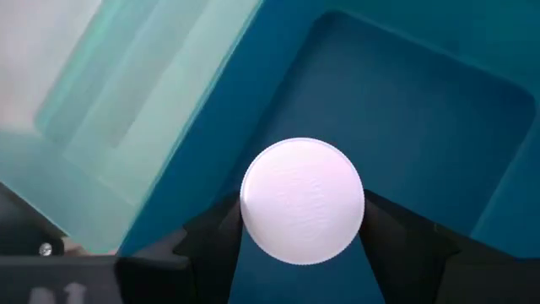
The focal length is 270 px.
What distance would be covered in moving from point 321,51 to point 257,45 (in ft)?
0.23

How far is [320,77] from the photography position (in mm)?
209

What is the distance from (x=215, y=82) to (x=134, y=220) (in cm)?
8.7

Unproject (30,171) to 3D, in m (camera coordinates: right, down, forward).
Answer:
(-0.219, 0.015, 0.245)

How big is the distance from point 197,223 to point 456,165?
0.18 metres

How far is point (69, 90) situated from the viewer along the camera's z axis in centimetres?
24.8

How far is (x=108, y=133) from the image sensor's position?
236 millimetres

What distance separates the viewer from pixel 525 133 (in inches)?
7.16

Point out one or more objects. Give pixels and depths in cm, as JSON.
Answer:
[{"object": "medicine bottle", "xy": [303, 200], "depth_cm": 10.2}, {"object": "dark teal bin", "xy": [405, 101], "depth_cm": 19.7}]

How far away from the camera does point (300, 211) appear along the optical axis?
0.10m

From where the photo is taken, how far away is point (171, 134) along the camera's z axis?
226mm

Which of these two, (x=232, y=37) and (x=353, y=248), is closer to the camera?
(x=353, y=248)

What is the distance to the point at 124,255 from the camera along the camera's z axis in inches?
5.93

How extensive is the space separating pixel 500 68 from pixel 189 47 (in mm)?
234

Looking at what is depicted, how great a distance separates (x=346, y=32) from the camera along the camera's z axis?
209 mm

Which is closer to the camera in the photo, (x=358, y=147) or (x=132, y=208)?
(x=358, y=147)

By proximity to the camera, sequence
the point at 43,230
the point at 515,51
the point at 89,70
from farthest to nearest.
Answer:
the point at 89,70, the point at 43,230, the point at 515,51

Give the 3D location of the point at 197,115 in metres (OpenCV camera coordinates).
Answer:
(-0.041, -0.022, 0.149)
